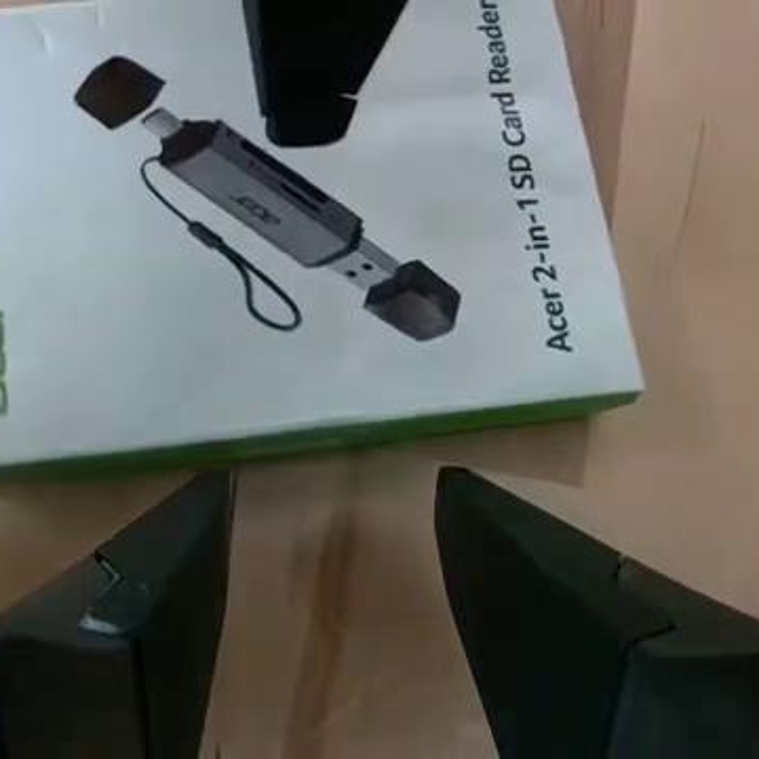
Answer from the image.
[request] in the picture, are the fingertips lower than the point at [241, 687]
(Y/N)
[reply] N.
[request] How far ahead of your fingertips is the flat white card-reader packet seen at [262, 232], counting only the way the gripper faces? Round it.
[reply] Approx. 0.03m.
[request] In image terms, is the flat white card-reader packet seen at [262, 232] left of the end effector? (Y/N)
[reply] Y.
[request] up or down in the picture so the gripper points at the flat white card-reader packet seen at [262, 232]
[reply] Up.
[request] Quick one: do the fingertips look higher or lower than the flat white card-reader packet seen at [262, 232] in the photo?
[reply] Lower.
